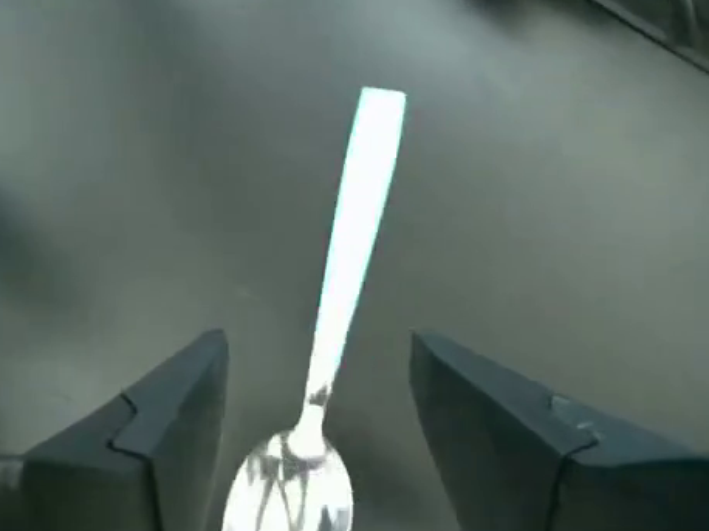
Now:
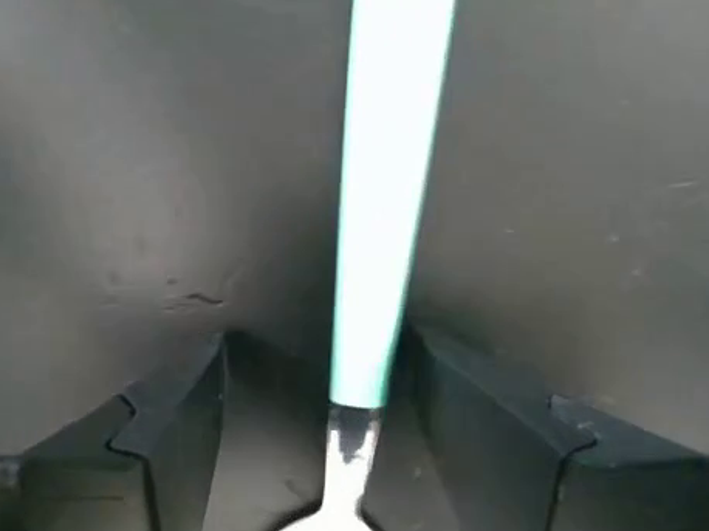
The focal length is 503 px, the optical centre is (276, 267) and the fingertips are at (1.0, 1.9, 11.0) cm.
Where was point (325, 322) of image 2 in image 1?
[313, 315]
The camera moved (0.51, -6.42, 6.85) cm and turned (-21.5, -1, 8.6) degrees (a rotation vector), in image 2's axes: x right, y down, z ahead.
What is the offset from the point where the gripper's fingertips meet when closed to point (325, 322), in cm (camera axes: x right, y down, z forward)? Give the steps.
In image 1: (313, 315)
Lens distortion: small
Corrected for the turn = (313, 315) rotated by (21.5, 1, -8.6) degrees = (316, 116)
Shift in y = 116 - 322 = -206 px
Pixels from centre = 116 - 267 = -151 px
Depth = (focal length × move down - pixels from centre × move ahead) / shift = (503 × (-6.42) - (-151) × 6.85) / (-206) = (-3229.26 - (-1034.35)) / (-206) = -2194.91 / (-206) = 10.7 cm
Right of the camera = (x - centre x) × depth / focal length = (325 - 276) × 10.7 / 503 = 1.0 cm
Down from the camera = (y - centre y) × depth / focal length = (322 - 267) × 10.7 / 503 = 1.2 cm
From the fingertips = (right, down, depth) - fingertips = (1.0, 1.2, 10.7) - (1.0, 1.9, 11.0) = (0.0, -0.7, -0.3) cm
Between the fingers? yes
